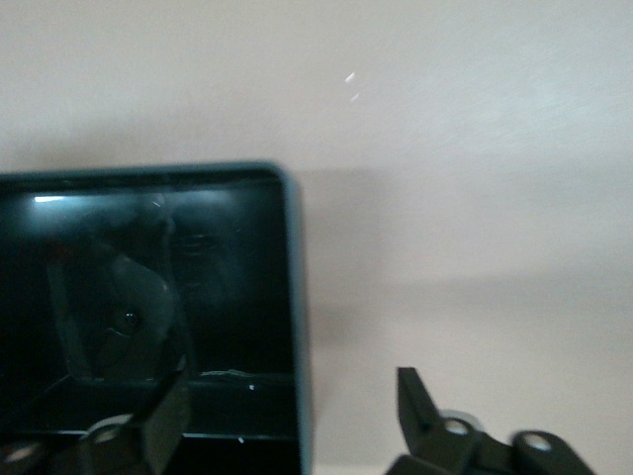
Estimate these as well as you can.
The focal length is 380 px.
Q1. From this vantage point, how far off is the surface at (x=474, y=330) (centimeters)?
A1. Its depth is about 29.9cm.

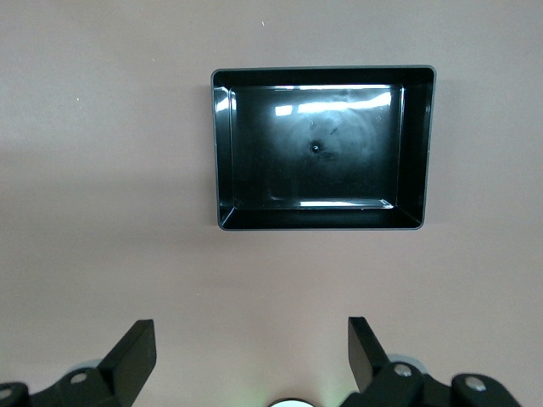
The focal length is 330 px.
Q2. From this vantage point, how far off is the surface at (x=294, y=207) (centimeters)?
A2. Its depth is about 61.5cm.

